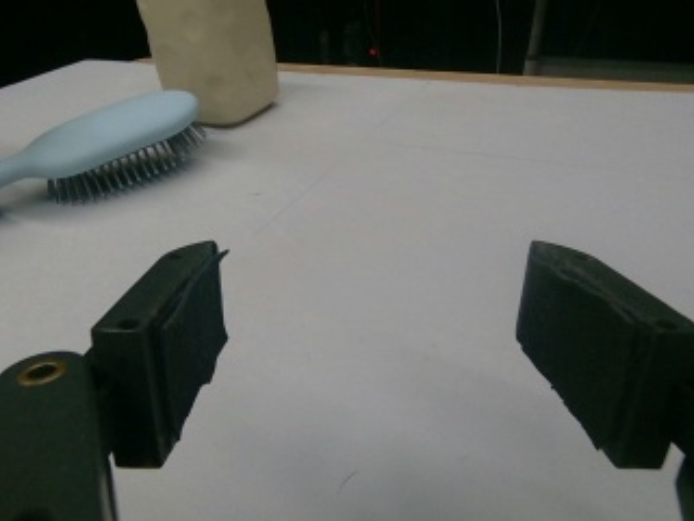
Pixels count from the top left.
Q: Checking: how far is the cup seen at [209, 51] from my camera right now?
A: 345 millimeters
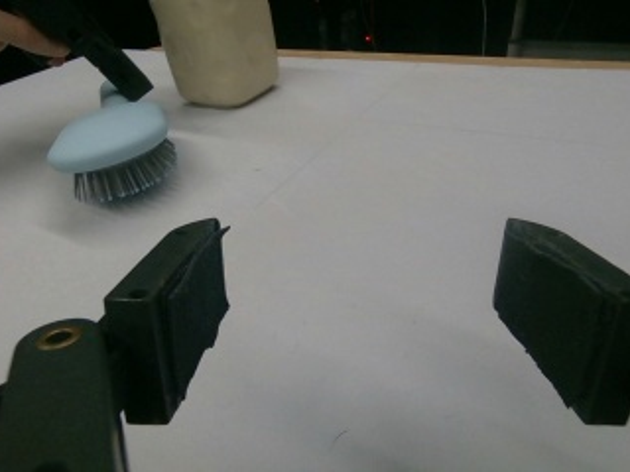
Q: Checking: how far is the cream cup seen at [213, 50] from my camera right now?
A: 350 millimeters
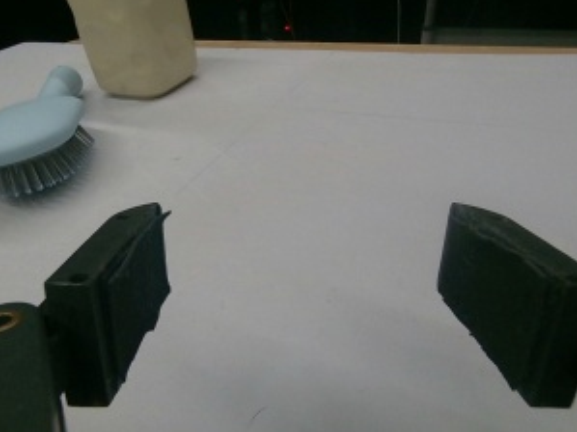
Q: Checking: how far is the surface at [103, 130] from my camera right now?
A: 336 millimeters
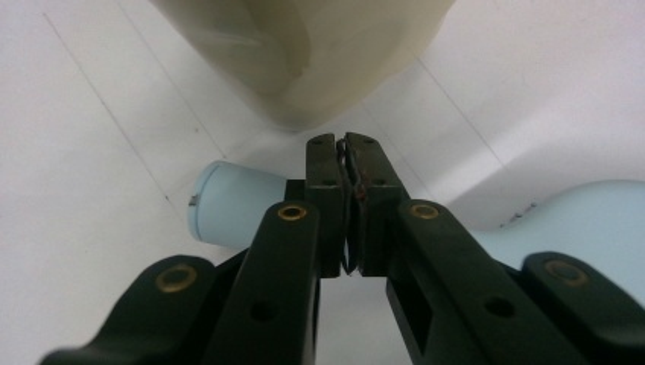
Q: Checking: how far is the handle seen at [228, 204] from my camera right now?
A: 109 millimeters
